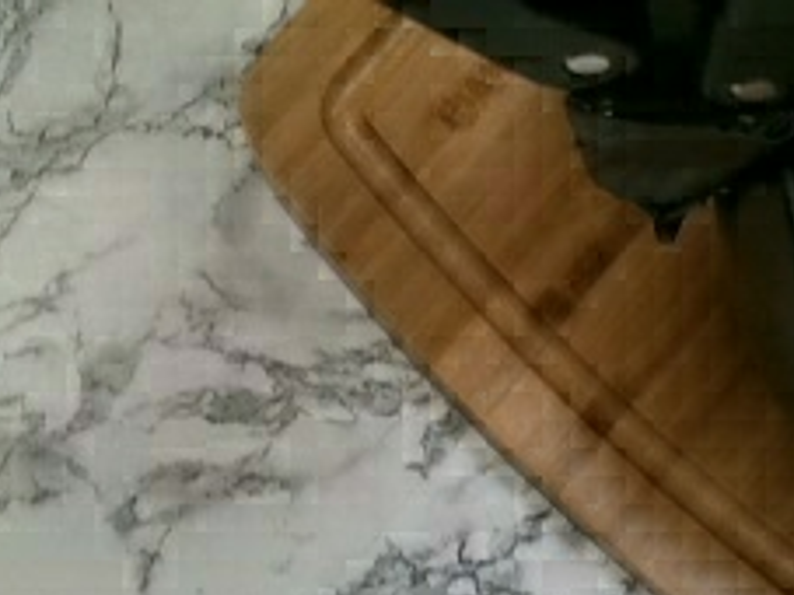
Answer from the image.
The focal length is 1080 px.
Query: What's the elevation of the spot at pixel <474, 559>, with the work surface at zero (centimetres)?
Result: 0.0 cm
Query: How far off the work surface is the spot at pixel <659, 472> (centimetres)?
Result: 1.7 cm
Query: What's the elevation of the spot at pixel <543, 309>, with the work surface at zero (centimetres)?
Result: 1.8 cm
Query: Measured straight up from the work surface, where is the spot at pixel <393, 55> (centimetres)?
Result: 1.9 cm
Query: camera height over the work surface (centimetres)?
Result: 23.7 cm
